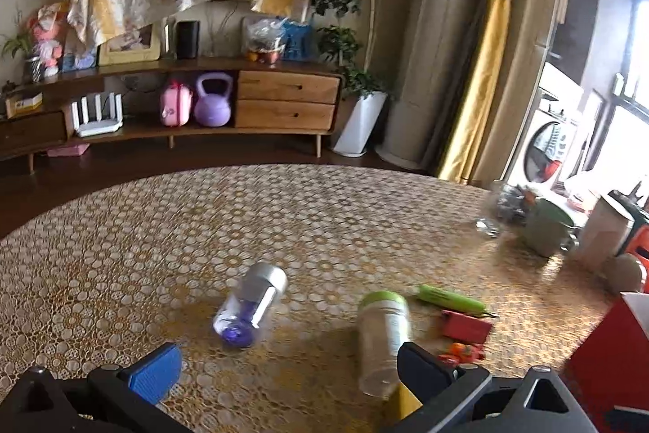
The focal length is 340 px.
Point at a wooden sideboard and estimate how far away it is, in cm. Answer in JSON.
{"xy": [286, 88], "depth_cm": 144.0}
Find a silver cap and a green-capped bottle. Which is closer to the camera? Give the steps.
Silver cap: pixel (271, 273), depth ≈ 28.4 cm
Green-capped bottle: pixel (383, 334), depth ≈ 24.2 cm
Depths: 24.2 < 28.4
Closer: green-capped bottle
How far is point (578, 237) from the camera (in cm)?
43.3
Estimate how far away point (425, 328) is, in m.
0.308
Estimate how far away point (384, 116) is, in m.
1.830
